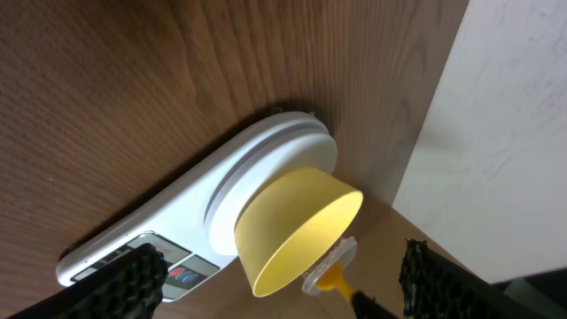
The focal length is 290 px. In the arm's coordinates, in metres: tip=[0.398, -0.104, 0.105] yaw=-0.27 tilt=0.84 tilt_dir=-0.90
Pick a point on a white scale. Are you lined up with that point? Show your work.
White scale: at (186, 220)
Where the gripper would land if it went straight down: (133, 92)
Offset right in the picture ~ -0.012 m, after correcting for the viewing angle (in raw pixels, the point is right of the landing spot)
Offset up in the picture ~ -0.091 m
Picture right, in the arm's axes = (cos(yaw), sin(yaw)) = (cos(-0.27), sin(-0.27)) = (0.964, -0.267)
Picture up, in the arm's axes = (-sin(yaw), cos(yaw)) = (0.267, 0.964)
Move = offset right * picture right + offset up * picture up = -0.012 * (0.964, -0.267) + (-0.091) * (0.267, 0.964) = (-0.036, -0.085) m
New position = tip + move = (0.398, -0.104) + (-0.036, -0.085) = (0.362, -0.189) m
Distance to move = sqrt((-0.036)**2 + (-0.085)**2) = 0.092 m
Lined up (within 0.02 m)? 0.092 >= 0.02, so no
